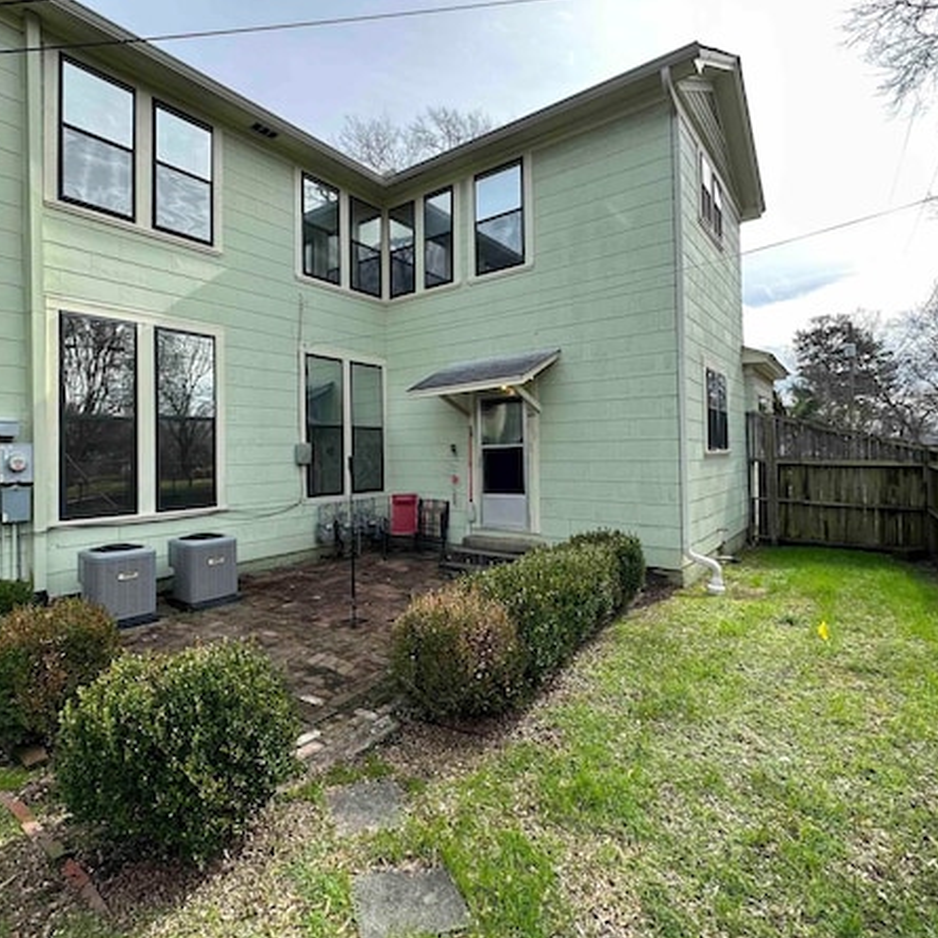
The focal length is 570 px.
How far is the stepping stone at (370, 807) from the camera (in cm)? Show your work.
Edges: (327, 811), (405, 797)
True span ≈ 38.6 cm
Span in pixels = √((405 − 327)² + (811 − 797)²) = 79 px
Depth = focal length × true span / span in pixels = 570 × 38.6 / 79 = 278.5 cm
